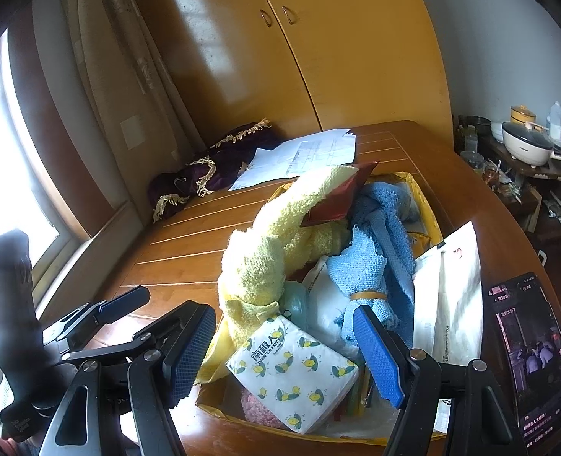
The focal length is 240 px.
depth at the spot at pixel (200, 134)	0.754 m
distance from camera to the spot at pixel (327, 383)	0.111 m
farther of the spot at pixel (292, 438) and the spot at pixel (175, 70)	The spot at pixel (175, 70)
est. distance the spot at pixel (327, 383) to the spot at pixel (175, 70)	0.888 m
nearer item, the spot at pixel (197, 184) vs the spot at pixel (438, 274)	The spot at pixel (438, 274)
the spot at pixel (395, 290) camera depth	0.163 m
